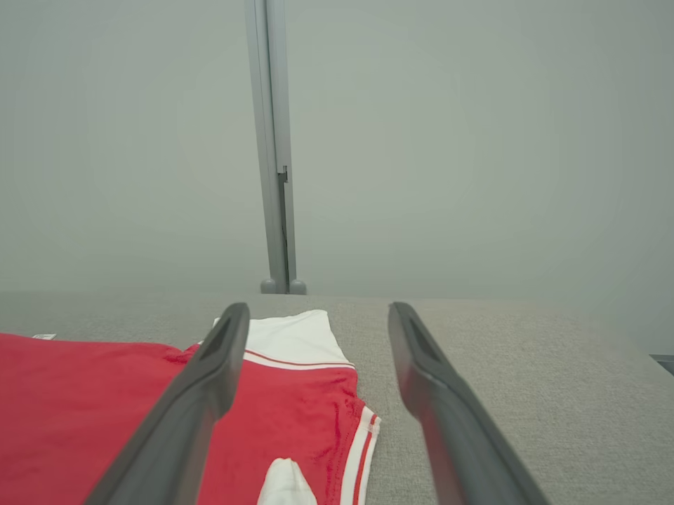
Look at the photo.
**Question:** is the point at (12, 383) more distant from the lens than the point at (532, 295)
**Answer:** No

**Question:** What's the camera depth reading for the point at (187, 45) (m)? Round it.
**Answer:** About 0.66 metres

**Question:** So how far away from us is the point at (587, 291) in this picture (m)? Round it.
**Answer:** About 0.79 metres

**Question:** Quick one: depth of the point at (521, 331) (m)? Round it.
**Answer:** About 0.41 metres

